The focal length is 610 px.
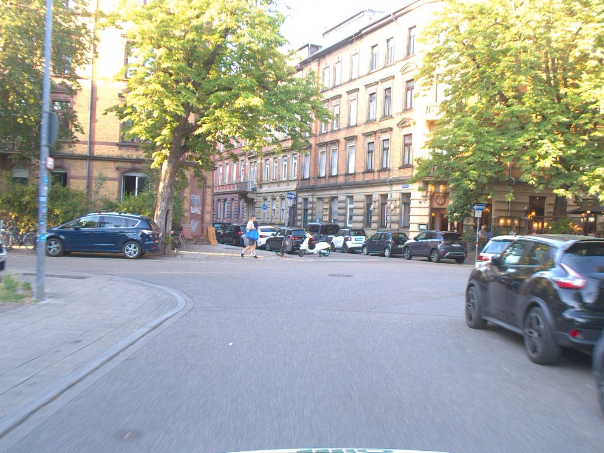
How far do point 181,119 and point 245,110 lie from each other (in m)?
3.00

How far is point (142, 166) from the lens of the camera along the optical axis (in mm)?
35261

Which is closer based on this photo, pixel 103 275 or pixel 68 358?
pixel 68 358

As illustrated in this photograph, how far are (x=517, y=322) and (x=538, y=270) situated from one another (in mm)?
1070

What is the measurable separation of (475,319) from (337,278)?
24.8 feet

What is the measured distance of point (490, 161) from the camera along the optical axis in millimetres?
26077

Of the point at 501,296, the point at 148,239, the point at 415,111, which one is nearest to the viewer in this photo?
the point at 501,296

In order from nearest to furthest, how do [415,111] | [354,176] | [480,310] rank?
[480,310] → [415,111] → [354,176]

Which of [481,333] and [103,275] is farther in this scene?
[103,275]

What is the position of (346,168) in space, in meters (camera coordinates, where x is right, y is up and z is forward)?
(3.45, 4.31, 47.14)

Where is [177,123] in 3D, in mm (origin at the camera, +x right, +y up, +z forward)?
(-4919, 3894, 24301)

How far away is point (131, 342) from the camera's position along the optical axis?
7.65m

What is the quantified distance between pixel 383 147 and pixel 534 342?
3604 cm

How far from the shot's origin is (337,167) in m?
48.5

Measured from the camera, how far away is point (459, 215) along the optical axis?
111ft

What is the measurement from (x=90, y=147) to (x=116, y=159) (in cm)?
165

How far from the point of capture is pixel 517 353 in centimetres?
777

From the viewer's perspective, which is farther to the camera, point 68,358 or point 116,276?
point 116,276

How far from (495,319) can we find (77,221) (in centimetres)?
1833

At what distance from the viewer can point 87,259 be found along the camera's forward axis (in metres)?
23.1

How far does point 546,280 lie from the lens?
7218mm

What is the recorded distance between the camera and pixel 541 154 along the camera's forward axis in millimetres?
25333

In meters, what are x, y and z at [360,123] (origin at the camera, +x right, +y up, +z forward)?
(4.36, 7.33, 45.44)
